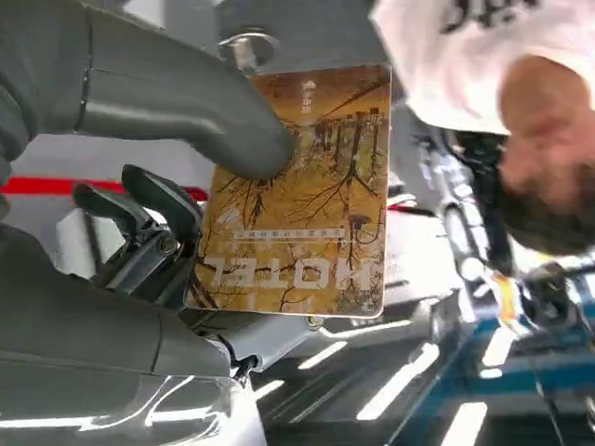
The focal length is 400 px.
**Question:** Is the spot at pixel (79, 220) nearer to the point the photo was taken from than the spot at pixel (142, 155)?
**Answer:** no

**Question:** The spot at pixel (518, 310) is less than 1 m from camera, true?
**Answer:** no

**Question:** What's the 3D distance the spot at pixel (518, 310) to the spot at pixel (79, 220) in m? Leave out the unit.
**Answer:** 3.62

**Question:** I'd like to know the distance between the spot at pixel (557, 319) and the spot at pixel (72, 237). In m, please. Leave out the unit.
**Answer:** 3.87

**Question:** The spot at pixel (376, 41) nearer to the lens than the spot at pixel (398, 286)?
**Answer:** yes

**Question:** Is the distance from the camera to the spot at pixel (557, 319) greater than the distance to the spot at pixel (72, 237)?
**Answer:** no

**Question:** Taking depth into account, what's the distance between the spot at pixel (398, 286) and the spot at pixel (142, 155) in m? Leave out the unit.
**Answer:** 5.84

